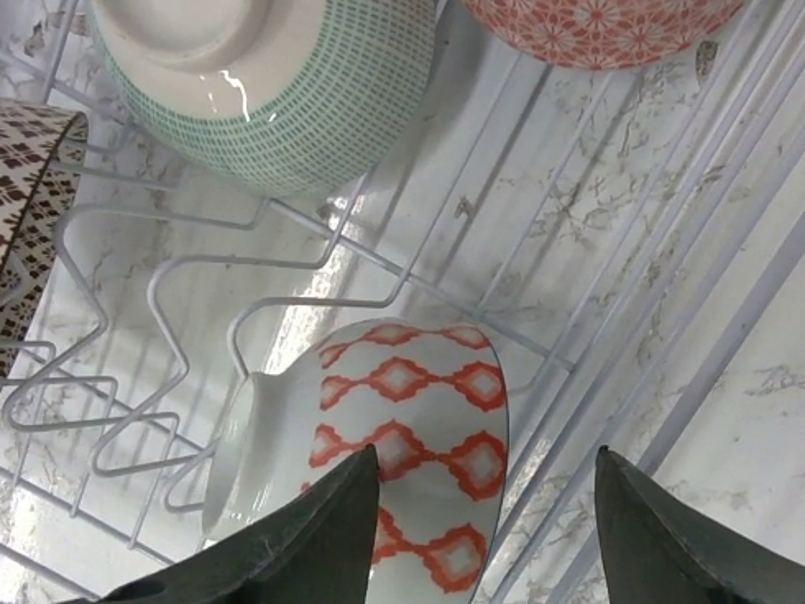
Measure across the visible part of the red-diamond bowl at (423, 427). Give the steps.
True span ≈ 8.1 cm
Edges: (307, 350), (477, 581)
Apparent span = √((477 - 307)² + (581 - 350)²) = 287 px
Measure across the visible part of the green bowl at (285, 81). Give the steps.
True span ≈ 9.3 cm
Edges: (119, 89), (424, 89)
Apparent span = 424 - 119 = 305 px
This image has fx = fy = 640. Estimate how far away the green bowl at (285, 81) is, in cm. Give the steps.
Distance = focal length · true span / apparent span = 640 · 9.3 / 305 = 19.5 cm
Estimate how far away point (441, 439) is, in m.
0.161
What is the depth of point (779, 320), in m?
0.248
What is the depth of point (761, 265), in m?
0.243
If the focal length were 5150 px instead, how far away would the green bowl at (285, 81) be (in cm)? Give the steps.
Distance = focal length · true span / apparent span = 5150 · 9.3 / 305 = 157.0 cm
